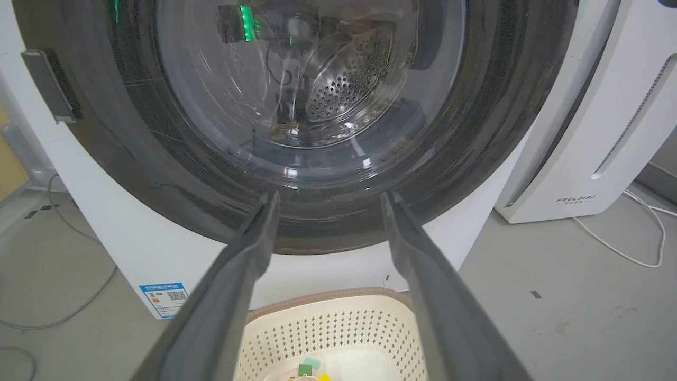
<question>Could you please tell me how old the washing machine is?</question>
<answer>Can't tell from the photo</answer>
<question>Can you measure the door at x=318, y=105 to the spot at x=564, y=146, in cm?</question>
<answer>62.2 centimetres.</answer>
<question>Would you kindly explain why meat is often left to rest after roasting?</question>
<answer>Resting helps the meat hold on to its juices when it is sliced.</answer>
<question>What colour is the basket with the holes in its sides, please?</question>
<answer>Cream</answer>
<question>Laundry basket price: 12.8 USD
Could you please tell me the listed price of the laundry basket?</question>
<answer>12.8 USD</answer>
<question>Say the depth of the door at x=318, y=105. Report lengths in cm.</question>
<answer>33.2 centimetres.</answer>
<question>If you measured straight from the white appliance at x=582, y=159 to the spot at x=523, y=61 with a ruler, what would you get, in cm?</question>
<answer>56.6 centimetres.</answer>
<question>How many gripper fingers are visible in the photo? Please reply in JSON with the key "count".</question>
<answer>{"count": 2}</answer>
